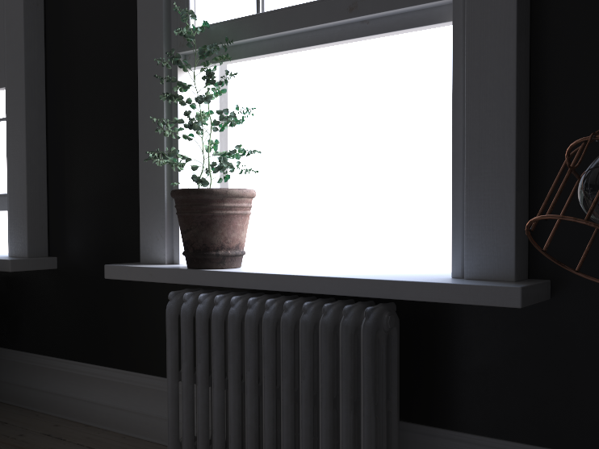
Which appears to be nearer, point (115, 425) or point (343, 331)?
point (343, 331)

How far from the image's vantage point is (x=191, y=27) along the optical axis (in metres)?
3.31

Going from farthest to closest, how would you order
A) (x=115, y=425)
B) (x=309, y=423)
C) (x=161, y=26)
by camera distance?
(x=115, y=425) > (x=161, y=26) > (x=309, y=423)

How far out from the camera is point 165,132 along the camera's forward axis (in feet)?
10.4

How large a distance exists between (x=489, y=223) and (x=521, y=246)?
5.3 inches

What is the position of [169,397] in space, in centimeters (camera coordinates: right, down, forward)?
(-55, 73, 301)

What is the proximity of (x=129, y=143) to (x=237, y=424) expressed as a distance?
1.64 m

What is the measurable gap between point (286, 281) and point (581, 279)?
1056 millimetres

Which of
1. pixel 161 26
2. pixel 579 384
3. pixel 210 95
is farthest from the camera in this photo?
pixel 161 26

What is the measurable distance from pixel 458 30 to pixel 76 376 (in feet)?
9.06

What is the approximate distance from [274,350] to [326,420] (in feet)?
1.11

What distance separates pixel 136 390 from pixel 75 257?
33.5 inches

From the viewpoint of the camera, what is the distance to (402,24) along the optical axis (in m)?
2.73

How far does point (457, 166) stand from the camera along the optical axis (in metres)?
2.54

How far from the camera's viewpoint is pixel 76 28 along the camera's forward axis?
13.0 feet

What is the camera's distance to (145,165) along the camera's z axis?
344cm

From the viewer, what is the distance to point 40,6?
13.4 ft

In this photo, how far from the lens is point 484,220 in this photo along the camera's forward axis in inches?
96.6

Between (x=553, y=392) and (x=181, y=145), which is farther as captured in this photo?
(x=181, y=145)

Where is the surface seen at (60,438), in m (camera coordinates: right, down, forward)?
(-1.23, 1.10, 3.64)

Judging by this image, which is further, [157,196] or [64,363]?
[64,363]

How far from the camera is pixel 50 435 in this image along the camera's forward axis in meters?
3.68

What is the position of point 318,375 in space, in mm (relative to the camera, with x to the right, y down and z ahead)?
(71, 568, 2679)
